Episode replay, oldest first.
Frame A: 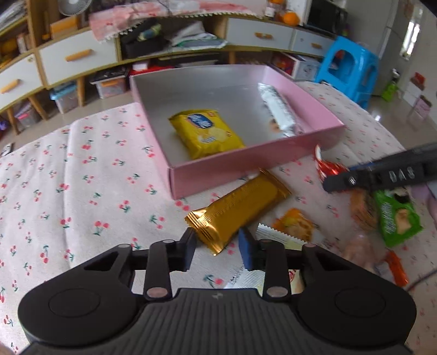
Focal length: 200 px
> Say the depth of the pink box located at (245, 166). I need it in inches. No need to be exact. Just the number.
8
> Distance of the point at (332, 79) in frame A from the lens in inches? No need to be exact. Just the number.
41
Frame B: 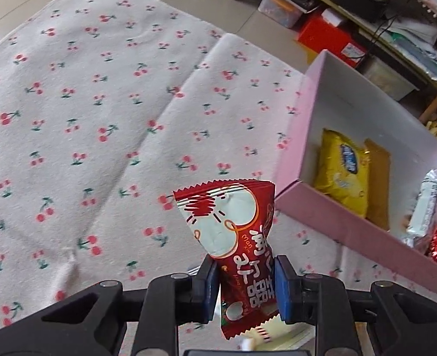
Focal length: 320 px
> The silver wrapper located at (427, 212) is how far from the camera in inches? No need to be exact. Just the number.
12
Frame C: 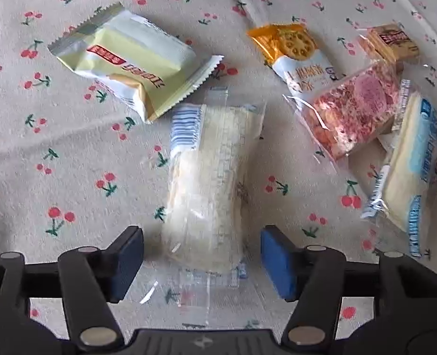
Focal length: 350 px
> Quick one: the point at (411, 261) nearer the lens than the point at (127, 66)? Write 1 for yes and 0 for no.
1
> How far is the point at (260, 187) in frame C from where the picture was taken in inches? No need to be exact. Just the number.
7
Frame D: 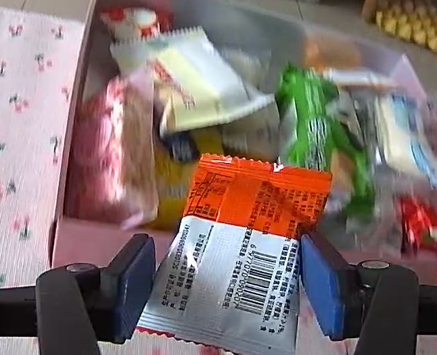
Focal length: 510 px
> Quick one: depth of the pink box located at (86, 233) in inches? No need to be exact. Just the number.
8
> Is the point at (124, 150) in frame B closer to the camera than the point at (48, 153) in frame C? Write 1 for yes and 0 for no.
0
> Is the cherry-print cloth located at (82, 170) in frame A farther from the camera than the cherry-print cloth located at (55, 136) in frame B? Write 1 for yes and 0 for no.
0
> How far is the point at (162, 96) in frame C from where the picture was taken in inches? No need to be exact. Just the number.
7
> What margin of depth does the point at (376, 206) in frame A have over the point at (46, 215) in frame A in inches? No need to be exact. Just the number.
1
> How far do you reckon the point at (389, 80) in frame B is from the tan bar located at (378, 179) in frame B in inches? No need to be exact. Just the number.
36
